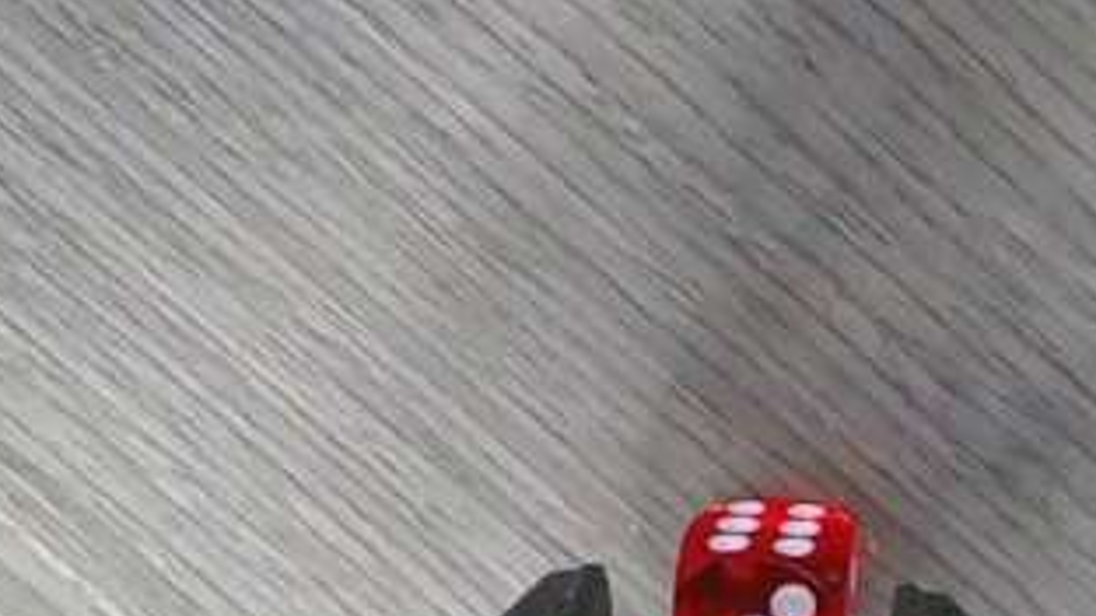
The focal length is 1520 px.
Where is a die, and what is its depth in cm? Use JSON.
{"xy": [775, 547], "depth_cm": 15.2}
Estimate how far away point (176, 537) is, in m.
0.179
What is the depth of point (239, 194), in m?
0.165
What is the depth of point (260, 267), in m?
0.167
